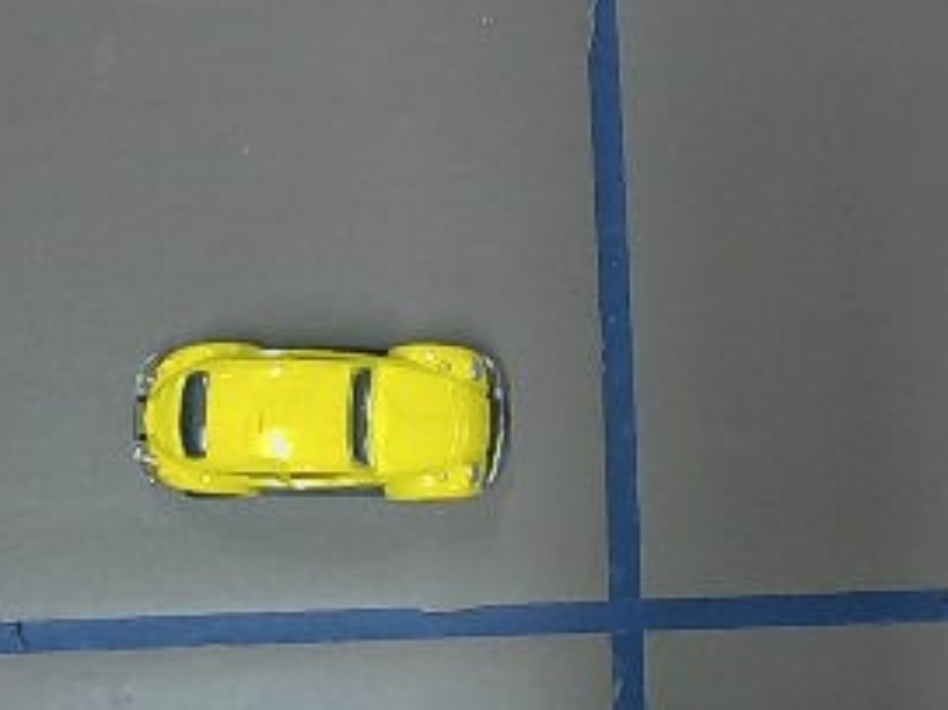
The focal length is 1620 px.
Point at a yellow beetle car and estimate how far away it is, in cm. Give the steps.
Location: (243, 421)
Endpoints: (138, 421), (505, 421)
Apparent size = 505 - 138 = 367 px
Physical size ~ 11.2 cm
Distance from the camera = focal length * physical size / apparent size = 1620 * 11.2 / 367 = 49.4 cm
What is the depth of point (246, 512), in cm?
51.4
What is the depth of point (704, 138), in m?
0.52
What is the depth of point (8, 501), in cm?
51.5
